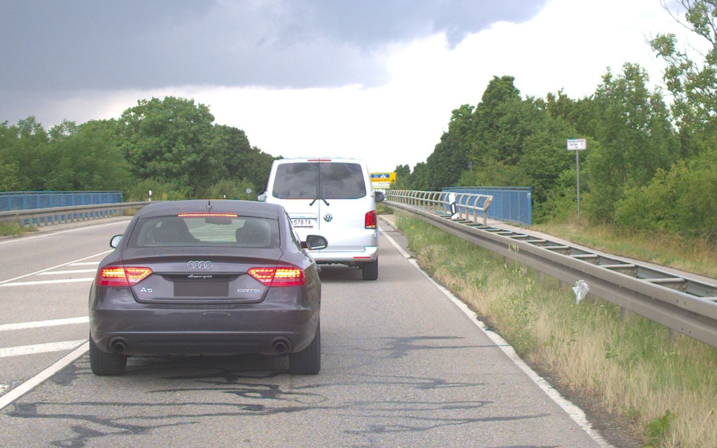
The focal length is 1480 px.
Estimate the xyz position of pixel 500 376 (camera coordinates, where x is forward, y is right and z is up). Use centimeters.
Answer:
(1195, 115, -122)

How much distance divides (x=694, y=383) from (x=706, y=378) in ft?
0.65

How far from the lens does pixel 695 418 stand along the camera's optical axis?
870 centimetres

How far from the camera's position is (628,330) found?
527 inches

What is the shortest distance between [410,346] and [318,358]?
2700 mm

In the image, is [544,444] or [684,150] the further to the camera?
[684,150]

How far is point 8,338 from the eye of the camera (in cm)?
1475

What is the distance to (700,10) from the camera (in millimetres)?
26372

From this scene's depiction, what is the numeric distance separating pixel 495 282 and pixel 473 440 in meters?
10.2

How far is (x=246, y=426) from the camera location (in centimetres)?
945

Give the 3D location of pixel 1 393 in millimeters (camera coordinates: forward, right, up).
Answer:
(10860, -2624, -1235)

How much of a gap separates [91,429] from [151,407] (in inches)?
38.9

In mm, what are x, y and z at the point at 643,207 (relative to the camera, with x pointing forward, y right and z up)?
(36572, 7046, 418)

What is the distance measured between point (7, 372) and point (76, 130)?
212 feet

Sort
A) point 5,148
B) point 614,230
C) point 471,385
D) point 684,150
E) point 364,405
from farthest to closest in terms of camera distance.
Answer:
point 5,148 > point 684,150 > point 614,230 > point 471,385 > point 364,405

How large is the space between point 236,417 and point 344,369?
2.61m

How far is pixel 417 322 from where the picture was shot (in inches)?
649

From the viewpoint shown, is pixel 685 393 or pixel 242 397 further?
pixel 242 397

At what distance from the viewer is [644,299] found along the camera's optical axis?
40.0 ft

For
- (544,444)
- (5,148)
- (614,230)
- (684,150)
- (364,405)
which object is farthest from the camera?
(5,148)

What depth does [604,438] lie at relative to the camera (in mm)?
9077

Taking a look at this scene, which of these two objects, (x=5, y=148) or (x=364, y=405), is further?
(x=5, y=148)

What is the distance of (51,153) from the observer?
243 ft
